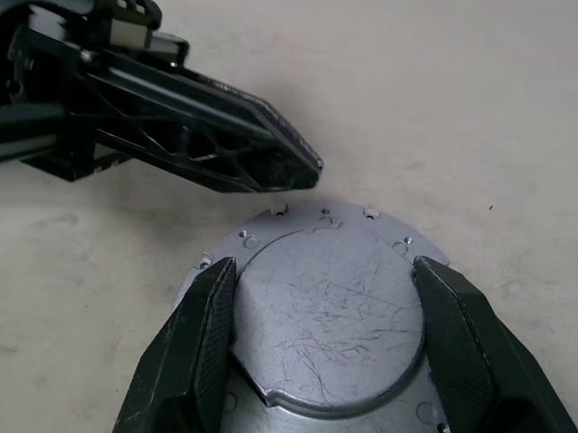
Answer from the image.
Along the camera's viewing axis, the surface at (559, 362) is 0.112 meters out.
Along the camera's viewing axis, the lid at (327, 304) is 0.098 meters out.
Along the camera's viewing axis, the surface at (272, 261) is 0.109 meters out.
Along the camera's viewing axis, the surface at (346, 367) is 0.086 meters out.
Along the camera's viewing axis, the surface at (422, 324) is 0.095 meters out.
